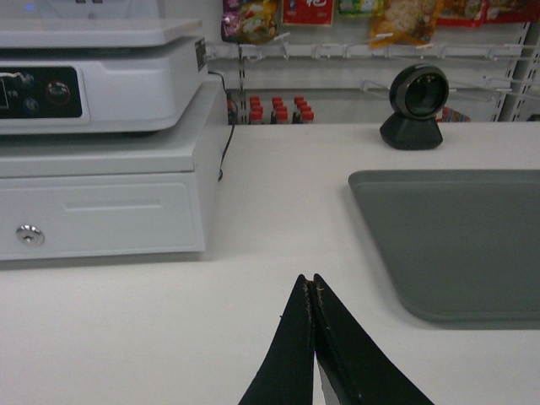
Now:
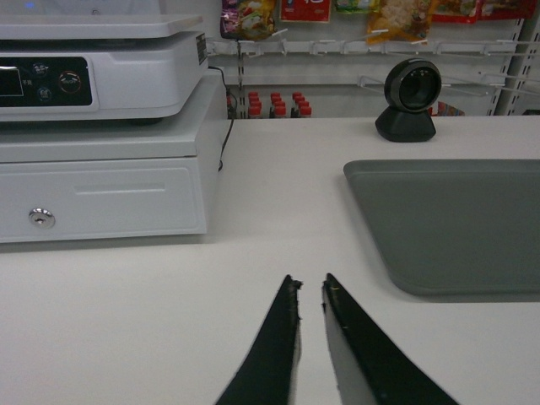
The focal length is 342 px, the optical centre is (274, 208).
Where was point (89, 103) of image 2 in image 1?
[79, 115]
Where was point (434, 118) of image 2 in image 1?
[440, 125]
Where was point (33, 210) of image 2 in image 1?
[20, 227]
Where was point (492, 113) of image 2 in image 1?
[497, 118]
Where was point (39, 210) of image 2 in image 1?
[27, 227]
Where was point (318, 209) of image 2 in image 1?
[322, 223]
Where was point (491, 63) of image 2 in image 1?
[496, 67]
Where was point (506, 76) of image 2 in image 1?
[511, 80]
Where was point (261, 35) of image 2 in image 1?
[262, 39]
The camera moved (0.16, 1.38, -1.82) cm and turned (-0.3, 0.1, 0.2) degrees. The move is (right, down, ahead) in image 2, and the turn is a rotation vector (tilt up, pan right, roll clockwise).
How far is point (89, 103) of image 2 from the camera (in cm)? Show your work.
Match in image 1: (79, 115)
Lens distortion: small
Corrected for the turn = (79, 115) rotated by (0.3, -0.1, -0.2) degrees = (78, 114)
Disparity in x = 78 - 89 = -11 px
Pixels from centre = 78 - 274 = -196 px
Depth = (focal length * move right - pixels from centre * move ahead) / disparity = (342 * 0.16 - (-196) * (-1.82)) / (-11) = (54.72 - 356.72) / (-11) = -302 / (-11) = 27.5 cm
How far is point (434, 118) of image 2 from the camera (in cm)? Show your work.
Match in image 1: (440, 125)
Lens distortion: small
Corrected for the turn = (440, 125) rotated by (0.3, -0.1, -0.2) degrees = (439, 123)
Disparity in x = 439 - 434 = 5 px, too small to triangulate
Depth by eye ~ 74.5 cm
